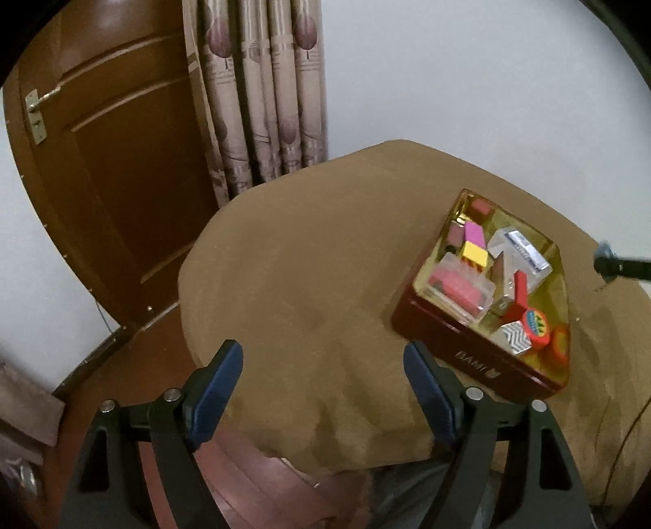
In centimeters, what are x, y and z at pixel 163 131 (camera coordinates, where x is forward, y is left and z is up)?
(53.0, 47.1, 42.3)

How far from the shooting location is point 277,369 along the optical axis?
0.221 metres

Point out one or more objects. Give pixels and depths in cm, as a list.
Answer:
- yellow block [475, 253]: 22.7 cm
- table [309, 261]: 25.0 cm
- red block [519, 295]: 19.5 cm
- tin tray [468, 350]: 15.6 cm

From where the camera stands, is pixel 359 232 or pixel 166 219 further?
pixel 166 219

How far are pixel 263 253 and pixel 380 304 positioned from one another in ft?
0.438

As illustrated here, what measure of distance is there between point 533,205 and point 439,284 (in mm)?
447

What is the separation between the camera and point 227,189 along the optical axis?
2.309 feet

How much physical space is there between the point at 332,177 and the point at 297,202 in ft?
0.331

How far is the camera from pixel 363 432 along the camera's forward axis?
0.584ft

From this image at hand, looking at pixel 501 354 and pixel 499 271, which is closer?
pixel 501 354

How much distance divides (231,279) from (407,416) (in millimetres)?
224

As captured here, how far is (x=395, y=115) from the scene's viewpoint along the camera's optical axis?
59.8 centimetres

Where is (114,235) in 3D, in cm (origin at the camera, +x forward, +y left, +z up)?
(57.4, 65.6, 12.8)

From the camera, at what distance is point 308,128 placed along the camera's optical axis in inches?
29.04

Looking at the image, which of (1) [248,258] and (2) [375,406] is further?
(1) [248,258]

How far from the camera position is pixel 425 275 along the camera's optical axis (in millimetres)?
184

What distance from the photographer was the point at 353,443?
0.182 meters

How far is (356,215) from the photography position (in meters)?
0.302
